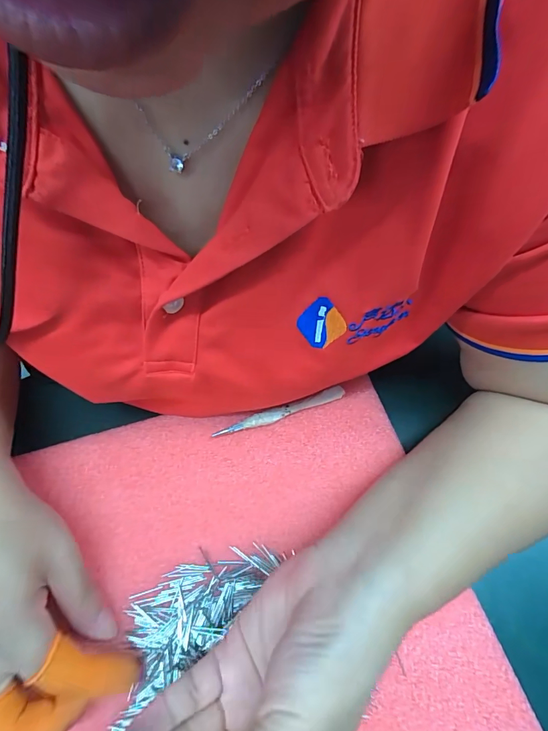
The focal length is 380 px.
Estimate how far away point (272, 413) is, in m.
0.297
